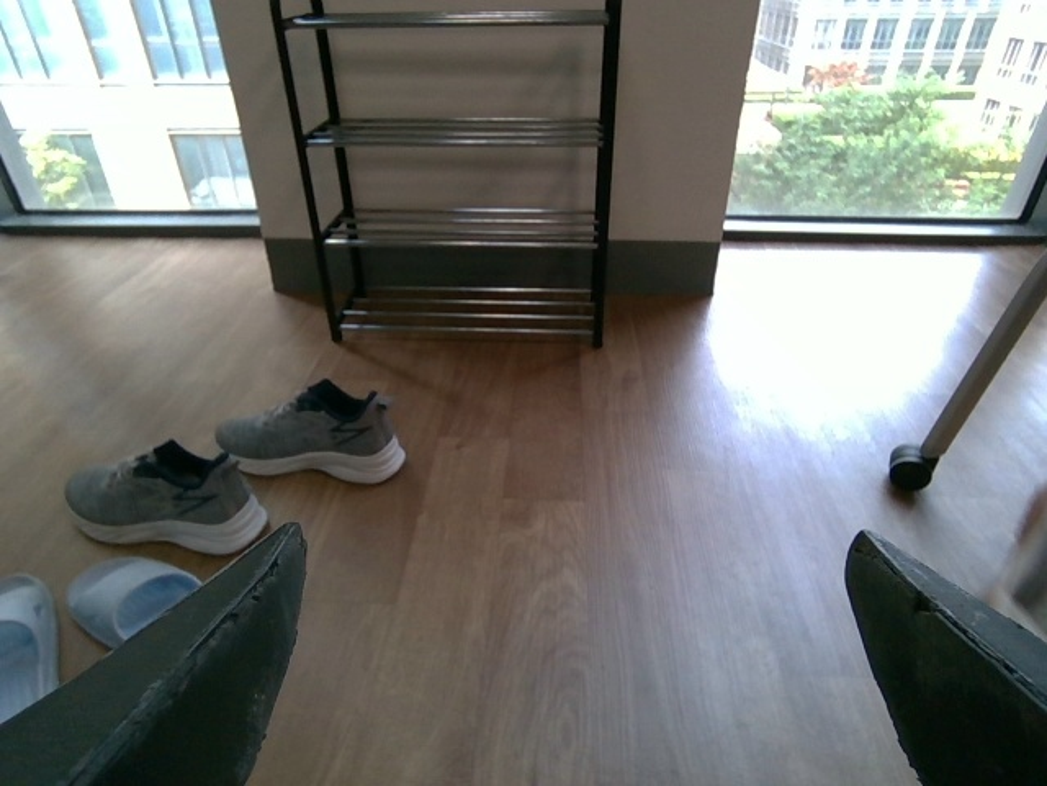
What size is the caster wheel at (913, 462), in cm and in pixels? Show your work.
Actual size ≈ 5.8 cm
Edges: (913, 446), (913, 490)
Size in pixels = 490 − 446 = 44 px
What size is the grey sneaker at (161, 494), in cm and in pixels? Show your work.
Actual size ≈ 23.6 cm
Edges: (68, 484), (259, 505)
Size in pixels = √((259 − 68)² + (505 − 484)²) = 192 px
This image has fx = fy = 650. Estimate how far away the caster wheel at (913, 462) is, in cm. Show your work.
Distance from the camera = focal length × actual size / size in pixels = 650 × 5.8 / 44 = 85.7 cm
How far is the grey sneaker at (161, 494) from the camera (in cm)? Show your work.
Distance from the camera = focal length × actual size / size in pixels = 650 × 23.6 / 192 = 79.9 cm
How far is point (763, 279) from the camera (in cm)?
143.9
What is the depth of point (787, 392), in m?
1.056
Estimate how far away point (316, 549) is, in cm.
77.2
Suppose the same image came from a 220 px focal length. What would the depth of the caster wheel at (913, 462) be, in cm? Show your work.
Distance from the camera = focal length × actual size / size in pixels = 220 × 5.8 / 44 = 29.0 cm
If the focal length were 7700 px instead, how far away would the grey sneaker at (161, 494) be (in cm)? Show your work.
Distance from the camera = focal length × actual size / size in pixels = 7700 × 23.6 / 192 = 946.5 cm
